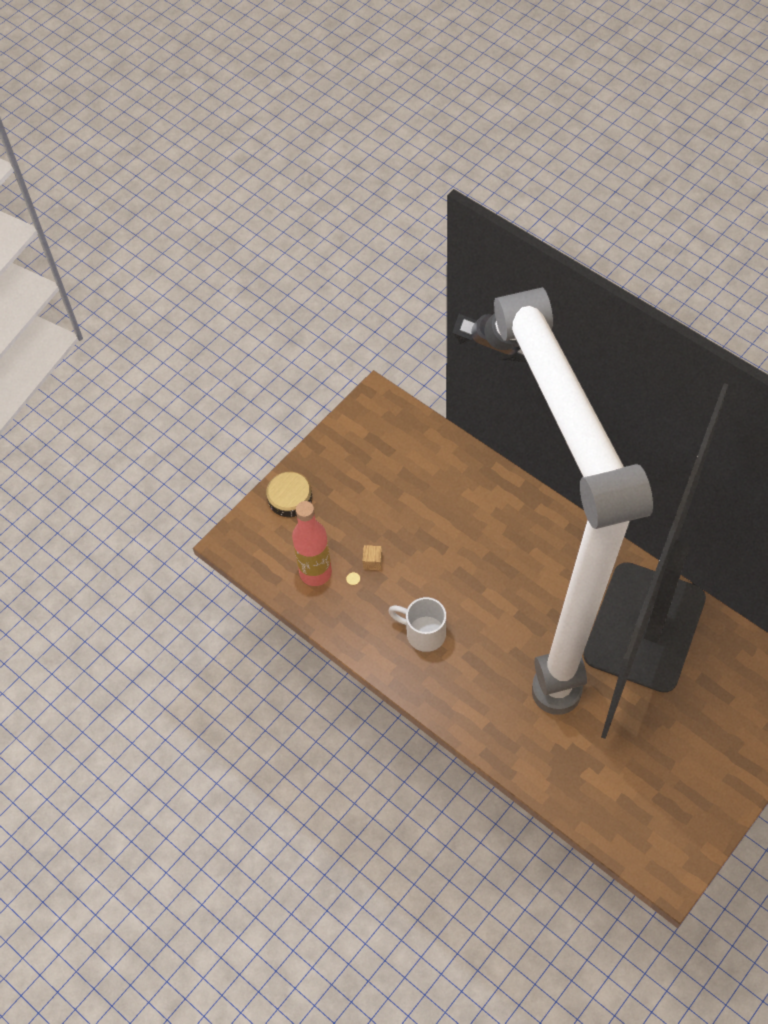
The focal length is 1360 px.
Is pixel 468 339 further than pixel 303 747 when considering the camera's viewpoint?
No

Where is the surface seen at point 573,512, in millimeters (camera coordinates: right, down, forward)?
(354, 1, 2547)

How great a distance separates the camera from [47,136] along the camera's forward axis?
409.6 cm

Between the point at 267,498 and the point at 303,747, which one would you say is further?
the point at 303,747

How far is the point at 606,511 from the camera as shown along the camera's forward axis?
164.9 centimetres

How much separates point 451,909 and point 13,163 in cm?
193.8

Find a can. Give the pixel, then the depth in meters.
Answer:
(288, 493), 2.549 meters

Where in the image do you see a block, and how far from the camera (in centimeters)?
[372, 557], 247.8 centimeters

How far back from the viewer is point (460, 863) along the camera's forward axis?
2.957m

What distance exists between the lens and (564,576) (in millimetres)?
2481

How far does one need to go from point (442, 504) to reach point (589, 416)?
813 millimetres

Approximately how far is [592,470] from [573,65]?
281.3cm

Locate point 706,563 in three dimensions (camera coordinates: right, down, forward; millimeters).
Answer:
(685, 109, 2892)

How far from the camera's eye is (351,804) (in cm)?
303.2

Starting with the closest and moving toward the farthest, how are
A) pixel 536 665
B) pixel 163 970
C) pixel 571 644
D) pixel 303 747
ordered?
pixel 571 644 → pixel 536 665 → pixel 163 970 → pixel 303 747

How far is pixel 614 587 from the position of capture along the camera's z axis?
2.455 m

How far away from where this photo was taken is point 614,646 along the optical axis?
239.7 centimetres

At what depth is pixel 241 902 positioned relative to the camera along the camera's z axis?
2.932m

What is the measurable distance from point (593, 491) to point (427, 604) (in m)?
0.798
